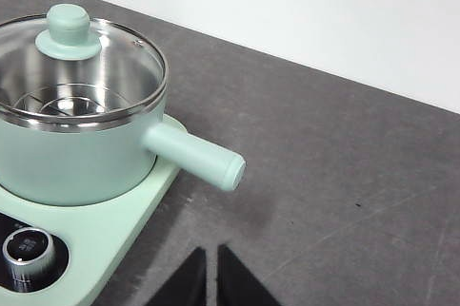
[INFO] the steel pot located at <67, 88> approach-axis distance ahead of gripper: 30cm
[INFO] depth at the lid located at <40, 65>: 39cm
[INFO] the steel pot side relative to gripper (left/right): left
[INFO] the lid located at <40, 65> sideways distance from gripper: left by 15cm
